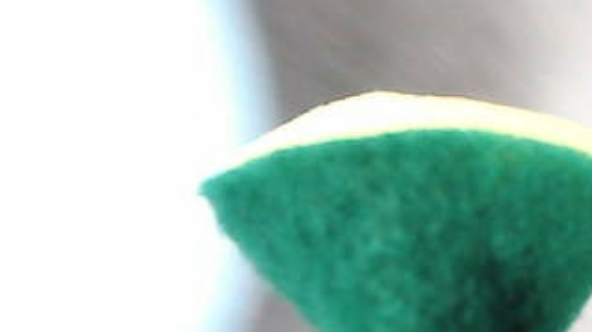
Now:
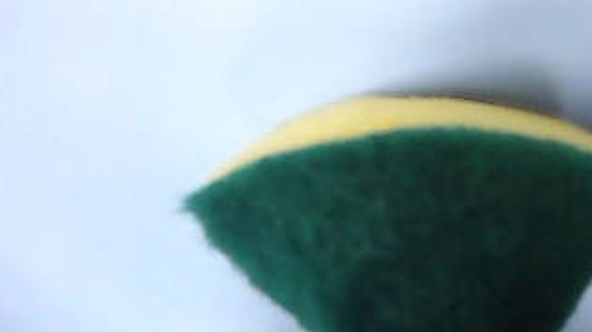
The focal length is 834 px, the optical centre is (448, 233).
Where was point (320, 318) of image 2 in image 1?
moved
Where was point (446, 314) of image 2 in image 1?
moved
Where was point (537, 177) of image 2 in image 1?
moved
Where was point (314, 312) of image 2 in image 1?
moved
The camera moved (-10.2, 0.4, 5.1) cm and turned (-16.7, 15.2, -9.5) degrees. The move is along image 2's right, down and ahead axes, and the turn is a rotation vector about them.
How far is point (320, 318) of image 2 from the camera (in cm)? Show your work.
Match in image 1: it moved, so can't triangulate
Estimated depth ≈ 12.3 cm
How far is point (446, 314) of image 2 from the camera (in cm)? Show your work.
Match in image 1: it moved, so can't triangulate
Estimated depth ≈ 11.7 cm
